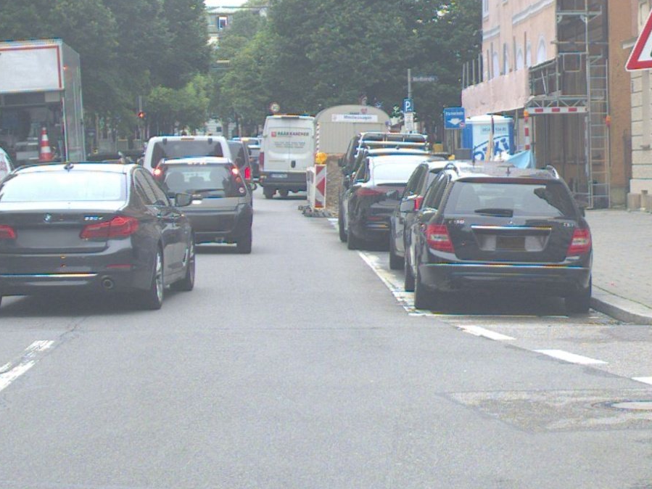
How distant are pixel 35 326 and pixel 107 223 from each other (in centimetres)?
141

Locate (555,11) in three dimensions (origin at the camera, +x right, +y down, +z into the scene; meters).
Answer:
(5.88, -5.92, 63.32)

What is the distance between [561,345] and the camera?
66.0ft

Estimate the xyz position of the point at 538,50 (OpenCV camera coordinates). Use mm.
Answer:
(5893, -5349, 68773)

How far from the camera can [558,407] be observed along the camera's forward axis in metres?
14.9

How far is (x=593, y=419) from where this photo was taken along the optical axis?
47.0 feet

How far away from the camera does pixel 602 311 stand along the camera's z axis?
24.7 metres

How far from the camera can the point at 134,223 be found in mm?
23697

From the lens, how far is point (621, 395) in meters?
15.7

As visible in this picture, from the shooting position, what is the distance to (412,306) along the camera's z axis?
25.1 metres

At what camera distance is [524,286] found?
947 inches

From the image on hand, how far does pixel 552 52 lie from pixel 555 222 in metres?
40.7

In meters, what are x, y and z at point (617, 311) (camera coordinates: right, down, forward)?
(2.95, 0.67, 25.09)

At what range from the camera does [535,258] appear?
78.4 ft
